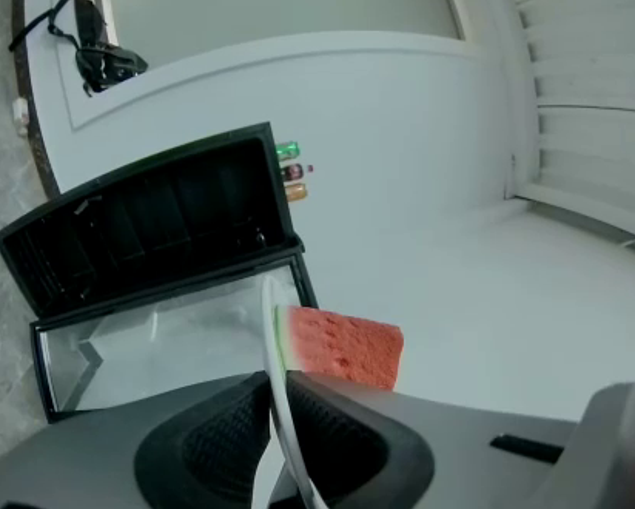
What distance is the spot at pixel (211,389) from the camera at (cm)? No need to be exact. 8 cm, roughly.
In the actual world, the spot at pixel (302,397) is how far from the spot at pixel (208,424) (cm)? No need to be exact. Roughly 4 cm.
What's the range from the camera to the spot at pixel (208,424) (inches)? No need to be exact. Maybe 2 in.
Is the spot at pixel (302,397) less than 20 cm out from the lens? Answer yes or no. Yes.
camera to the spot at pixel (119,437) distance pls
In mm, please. 38 mm.
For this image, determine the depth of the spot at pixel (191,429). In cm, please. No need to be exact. Maybe 5 cm.
